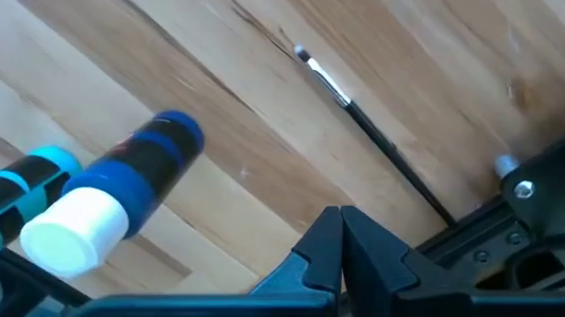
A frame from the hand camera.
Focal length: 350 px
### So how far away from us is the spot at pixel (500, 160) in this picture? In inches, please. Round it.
7 inches

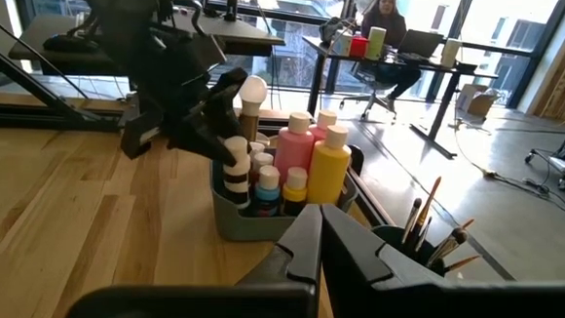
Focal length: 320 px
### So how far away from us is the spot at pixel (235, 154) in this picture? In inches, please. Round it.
15 inches

